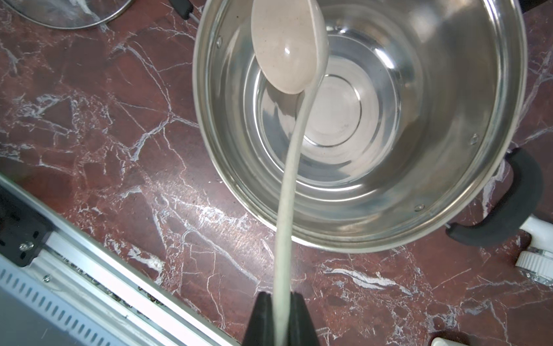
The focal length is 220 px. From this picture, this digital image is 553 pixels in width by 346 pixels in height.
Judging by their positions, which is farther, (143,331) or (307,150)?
(143,331)

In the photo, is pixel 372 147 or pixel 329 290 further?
pixel 329 290

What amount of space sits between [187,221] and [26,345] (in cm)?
30.2

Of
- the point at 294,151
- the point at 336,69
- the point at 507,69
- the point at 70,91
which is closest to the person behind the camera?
the point at 294,151

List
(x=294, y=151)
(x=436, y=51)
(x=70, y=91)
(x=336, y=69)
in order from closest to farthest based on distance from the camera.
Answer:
(x=294, y=151)
(x=436, y=51)
(x=336, y=69)
(x=70, y=91)

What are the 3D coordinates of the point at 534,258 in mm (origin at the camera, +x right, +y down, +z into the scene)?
(329, 101, 268)

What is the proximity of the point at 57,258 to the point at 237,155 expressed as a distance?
32.4 cm

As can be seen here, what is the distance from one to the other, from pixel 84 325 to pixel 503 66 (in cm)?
56.7

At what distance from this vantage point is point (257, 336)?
0.07 m

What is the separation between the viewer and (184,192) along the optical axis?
1.016 ft

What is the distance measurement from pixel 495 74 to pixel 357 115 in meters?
0.13

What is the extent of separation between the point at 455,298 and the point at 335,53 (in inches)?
14.09

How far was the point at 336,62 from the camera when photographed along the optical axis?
0.932 ft

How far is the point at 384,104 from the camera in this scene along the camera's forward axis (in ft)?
0.93

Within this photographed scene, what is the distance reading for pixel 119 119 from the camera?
30.6 centimetres

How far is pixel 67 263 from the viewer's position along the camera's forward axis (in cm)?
32.4

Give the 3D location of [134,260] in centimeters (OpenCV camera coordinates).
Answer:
(-20.3, 11.8, 32.0)

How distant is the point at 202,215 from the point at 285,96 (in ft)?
0.62

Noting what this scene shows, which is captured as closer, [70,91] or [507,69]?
[507,69]

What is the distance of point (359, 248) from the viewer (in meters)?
0.18

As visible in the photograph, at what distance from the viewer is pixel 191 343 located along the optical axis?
1.063 feet

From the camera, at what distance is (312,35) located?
0.568 ft

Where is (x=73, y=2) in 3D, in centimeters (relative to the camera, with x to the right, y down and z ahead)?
(-26.1, -20.5, 29.7)
